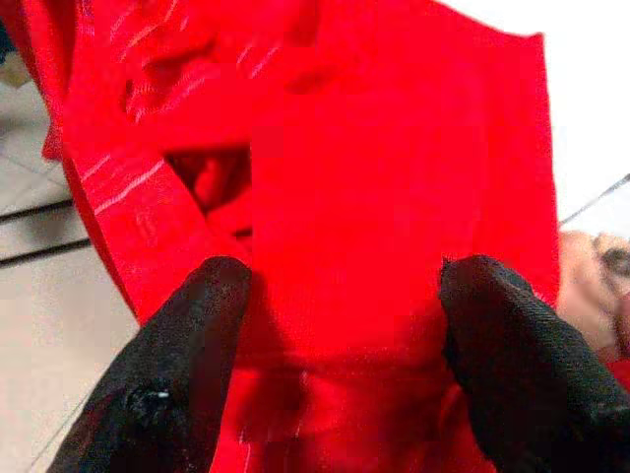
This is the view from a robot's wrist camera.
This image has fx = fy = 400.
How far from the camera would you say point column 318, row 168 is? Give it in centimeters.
13

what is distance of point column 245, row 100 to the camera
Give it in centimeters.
15

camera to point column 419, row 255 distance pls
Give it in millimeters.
116

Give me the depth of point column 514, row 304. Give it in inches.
3

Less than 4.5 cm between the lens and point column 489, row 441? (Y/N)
N

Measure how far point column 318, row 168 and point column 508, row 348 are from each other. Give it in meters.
0.08

